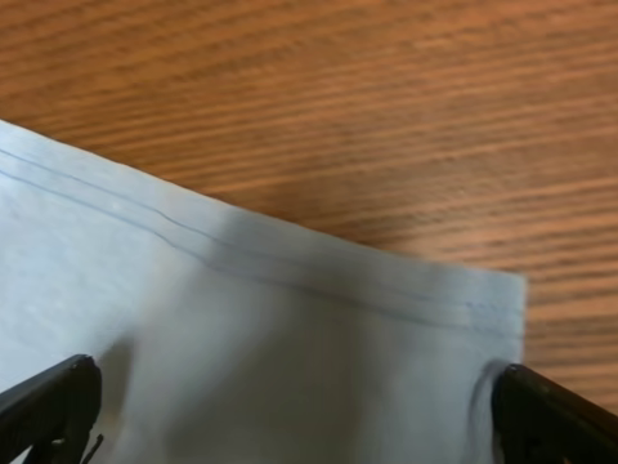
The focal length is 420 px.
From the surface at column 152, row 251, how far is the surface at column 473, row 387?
roughly 9.6 cm

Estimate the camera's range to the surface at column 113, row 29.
roughly 13.4 cm

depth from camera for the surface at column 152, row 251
roughly 12.2 cm

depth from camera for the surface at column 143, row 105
roughly 12.9 cm

